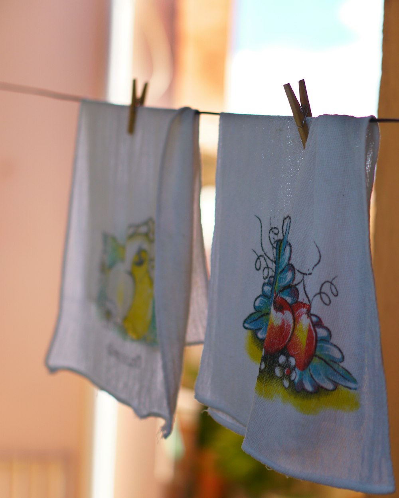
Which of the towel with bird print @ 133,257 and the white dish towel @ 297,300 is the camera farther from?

towel with bird print

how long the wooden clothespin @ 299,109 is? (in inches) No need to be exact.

3

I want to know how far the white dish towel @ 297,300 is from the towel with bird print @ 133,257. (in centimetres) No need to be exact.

31

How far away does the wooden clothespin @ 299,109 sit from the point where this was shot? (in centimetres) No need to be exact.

81

